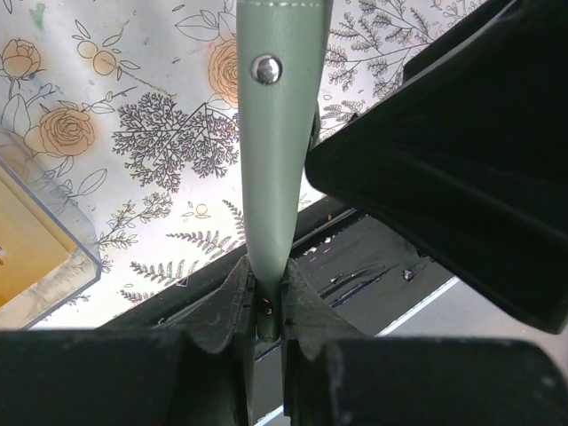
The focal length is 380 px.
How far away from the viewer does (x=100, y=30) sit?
201mm

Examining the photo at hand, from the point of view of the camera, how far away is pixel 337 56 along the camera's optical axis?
270 millimetres

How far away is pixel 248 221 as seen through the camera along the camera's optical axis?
10.7 cm

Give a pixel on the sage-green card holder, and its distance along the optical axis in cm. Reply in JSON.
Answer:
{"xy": [279, 169], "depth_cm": 9.7}

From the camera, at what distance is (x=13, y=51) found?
18.6cm

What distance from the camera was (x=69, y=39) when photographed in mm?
195

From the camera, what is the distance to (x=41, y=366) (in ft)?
0.102

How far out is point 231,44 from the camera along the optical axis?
9.22 inches

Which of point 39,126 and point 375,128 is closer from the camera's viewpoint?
point 375,128

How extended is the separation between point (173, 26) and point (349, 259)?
8.50 inches

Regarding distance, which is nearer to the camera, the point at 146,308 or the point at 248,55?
the point at 248,55

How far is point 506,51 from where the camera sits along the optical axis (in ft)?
0.231

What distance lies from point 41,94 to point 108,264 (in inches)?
4.06

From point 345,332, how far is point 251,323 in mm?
23

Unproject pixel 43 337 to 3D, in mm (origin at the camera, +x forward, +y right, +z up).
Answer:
(33, -21, -11)

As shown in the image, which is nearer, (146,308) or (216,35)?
(216,35)

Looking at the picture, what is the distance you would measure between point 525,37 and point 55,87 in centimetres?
21.2

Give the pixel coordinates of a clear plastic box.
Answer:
[29,196]

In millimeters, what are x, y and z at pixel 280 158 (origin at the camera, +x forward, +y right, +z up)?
(96, -1, 14)
